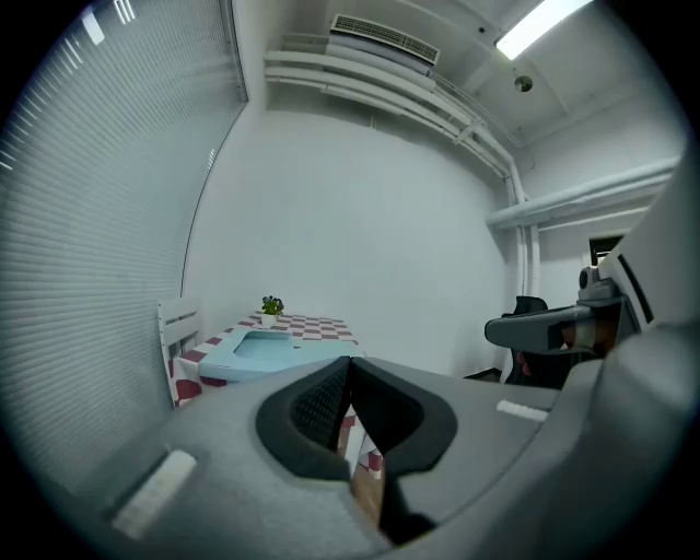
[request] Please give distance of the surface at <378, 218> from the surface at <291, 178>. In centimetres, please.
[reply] They're about 76.4 centimetres apart.
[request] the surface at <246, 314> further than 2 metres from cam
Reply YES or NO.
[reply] NO
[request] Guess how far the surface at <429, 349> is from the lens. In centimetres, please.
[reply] It's roughly 140.3 centimetres from the lens.
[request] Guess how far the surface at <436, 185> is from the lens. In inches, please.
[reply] 57.6 inches from the camera.
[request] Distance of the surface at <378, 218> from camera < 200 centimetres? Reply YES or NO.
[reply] YES
